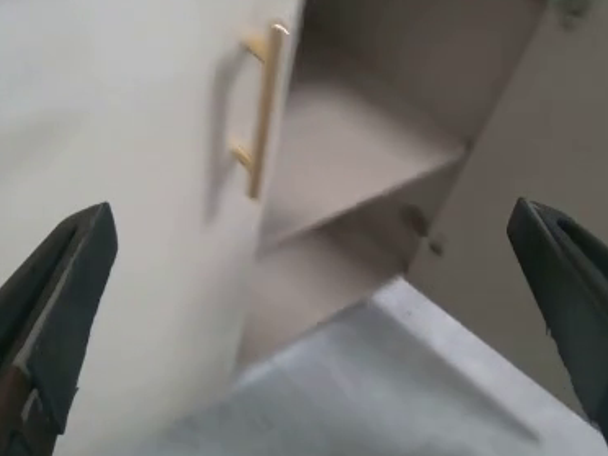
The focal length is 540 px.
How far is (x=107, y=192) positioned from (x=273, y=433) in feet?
1.985

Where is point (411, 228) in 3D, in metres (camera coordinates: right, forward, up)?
(0.177, 0.900, 0.000)

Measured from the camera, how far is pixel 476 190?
30.39 inches

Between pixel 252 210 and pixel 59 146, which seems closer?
pixel 59 146

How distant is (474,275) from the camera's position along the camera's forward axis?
2.762ft

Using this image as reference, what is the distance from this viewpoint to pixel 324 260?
921 millimetres

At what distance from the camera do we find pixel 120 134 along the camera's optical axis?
31.3cm

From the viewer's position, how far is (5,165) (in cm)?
27.7

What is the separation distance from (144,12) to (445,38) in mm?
553

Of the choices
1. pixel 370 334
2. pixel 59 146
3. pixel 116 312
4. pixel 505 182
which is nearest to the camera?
pixel 59 146

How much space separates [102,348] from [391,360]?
61.3 cm

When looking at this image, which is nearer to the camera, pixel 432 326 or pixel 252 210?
pixel 252 210

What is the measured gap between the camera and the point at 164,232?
1.348 feet

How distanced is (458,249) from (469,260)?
24 millimetres

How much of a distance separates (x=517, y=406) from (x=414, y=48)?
65.5 centimetres

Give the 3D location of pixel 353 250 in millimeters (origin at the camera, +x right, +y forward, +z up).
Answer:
(87, 951, -40)

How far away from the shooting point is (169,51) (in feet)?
0.966

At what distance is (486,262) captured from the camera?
0.816 meters

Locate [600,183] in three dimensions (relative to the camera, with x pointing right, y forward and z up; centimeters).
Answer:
(35.1, 64.9, 5.2)

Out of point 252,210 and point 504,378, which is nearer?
point 252,210

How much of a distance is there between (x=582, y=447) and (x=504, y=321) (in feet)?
1.058

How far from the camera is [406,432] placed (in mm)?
886

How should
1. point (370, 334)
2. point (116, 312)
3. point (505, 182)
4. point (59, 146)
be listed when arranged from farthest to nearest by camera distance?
point (370, 334) → point (505, 182) → point (116, 312) → point (59, 146)
